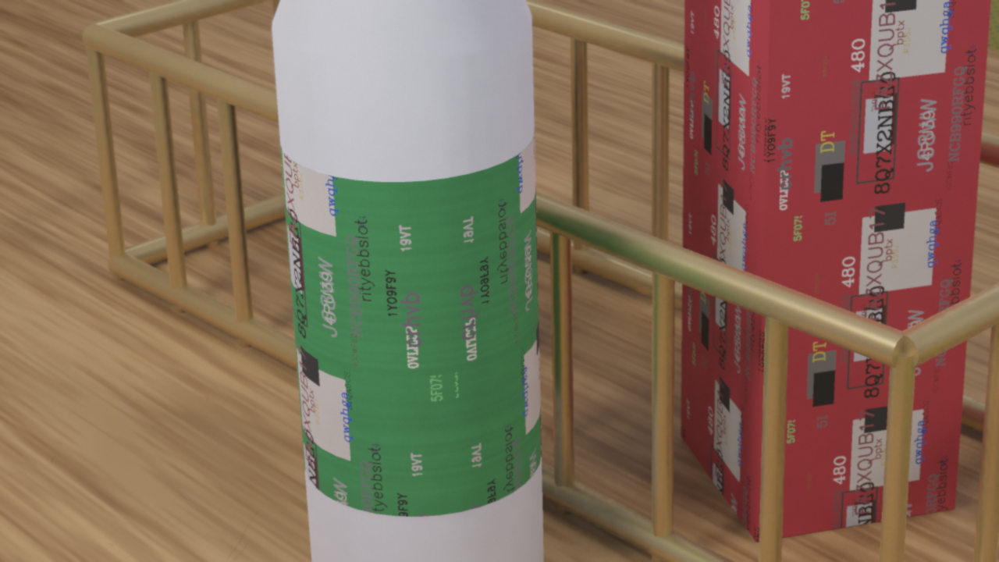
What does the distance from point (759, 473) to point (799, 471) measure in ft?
0.047

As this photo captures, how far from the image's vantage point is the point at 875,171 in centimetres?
66.2

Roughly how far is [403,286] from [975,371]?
0.289 meters

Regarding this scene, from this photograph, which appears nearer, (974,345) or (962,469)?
(962,469)

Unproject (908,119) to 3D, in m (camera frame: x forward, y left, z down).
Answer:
(0.658, -0.126, -0.050)

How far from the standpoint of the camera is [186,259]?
3.059ft

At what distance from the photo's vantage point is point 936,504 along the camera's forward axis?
0.720 m

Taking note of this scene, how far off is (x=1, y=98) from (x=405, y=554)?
1.831ft

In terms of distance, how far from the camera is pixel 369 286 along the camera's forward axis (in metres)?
0.621

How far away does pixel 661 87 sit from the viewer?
2.744 feet

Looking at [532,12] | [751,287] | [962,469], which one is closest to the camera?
[751,287]

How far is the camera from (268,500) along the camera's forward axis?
0.742m

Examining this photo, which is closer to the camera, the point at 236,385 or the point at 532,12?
the point at 236,385

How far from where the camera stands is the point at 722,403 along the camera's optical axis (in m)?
0.722

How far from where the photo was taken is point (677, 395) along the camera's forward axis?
80.5 centimetres

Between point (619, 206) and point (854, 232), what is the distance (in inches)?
12.22

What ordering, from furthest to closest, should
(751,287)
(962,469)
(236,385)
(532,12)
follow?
(532,12) > (236,385) > (962,469) > (751,287)

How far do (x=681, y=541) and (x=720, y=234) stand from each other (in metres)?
0.101

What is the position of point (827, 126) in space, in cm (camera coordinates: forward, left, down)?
(65.1, -10.0, -4.7)

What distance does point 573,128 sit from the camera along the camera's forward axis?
881 mm

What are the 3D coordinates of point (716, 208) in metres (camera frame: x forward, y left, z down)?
(0.702, -0.071, -0.024)

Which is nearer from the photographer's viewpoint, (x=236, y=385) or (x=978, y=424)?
(x=978, y=424)

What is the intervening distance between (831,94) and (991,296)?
0.081 metres
